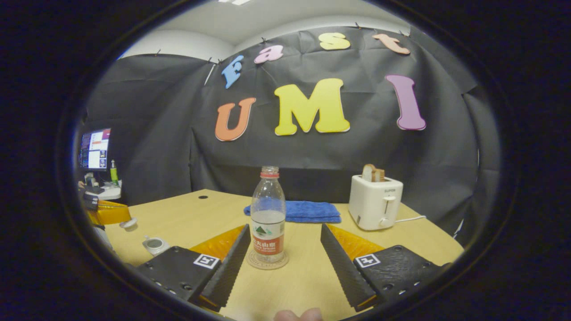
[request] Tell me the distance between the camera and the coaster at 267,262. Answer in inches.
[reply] 9in
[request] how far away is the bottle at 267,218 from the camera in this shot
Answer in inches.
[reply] 9in
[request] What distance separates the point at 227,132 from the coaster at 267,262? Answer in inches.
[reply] 35in
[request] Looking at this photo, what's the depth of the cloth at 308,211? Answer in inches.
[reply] 19in
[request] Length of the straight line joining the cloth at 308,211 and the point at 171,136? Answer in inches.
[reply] 48in
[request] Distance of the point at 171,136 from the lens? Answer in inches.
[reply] 35in
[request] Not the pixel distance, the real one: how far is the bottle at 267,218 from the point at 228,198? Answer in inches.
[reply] 23in
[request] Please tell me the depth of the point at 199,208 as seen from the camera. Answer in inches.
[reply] 20in
